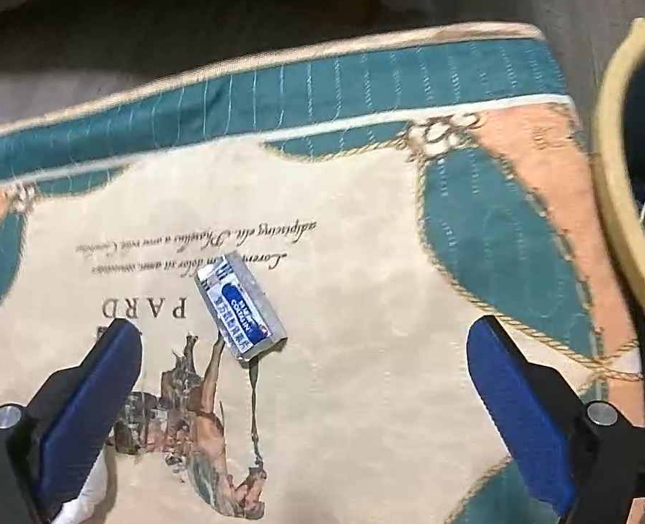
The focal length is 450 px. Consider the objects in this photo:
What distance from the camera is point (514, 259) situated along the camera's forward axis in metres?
0.22

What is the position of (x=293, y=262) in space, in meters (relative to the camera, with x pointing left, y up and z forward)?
(0.016, 0.000, 0.250)

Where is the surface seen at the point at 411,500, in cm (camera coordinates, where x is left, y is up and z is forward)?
(-4.6, -12.3, 20.0)

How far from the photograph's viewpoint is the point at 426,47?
0.878 ft

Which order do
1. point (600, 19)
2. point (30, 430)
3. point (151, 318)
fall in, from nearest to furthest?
point (30, 430), point (151, 318), point (600, 19)

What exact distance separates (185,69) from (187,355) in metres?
0.53

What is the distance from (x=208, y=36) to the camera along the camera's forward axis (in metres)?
0.63

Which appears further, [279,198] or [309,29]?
[309,29]

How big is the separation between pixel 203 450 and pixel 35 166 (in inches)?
10.26

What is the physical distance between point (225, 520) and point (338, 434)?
82 millimetres

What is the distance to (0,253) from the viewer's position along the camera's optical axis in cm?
29.5

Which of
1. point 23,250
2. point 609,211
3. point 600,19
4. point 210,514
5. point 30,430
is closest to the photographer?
point 30,430

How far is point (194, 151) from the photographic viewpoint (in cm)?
28.3

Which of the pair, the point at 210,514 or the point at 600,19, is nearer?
the point at 210,514

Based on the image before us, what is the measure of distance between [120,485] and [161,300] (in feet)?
0.40

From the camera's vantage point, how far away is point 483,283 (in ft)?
0.73

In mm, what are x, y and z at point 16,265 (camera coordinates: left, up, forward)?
(239, -10, 289)

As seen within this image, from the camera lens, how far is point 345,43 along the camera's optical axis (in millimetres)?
282

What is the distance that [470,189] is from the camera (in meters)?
0.24

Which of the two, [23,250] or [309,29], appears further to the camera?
[309,29]

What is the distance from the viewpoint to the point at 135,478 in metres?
0.23

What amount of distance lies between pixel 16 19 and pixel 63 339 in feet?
3.38

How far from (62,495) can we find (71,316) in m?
0.24
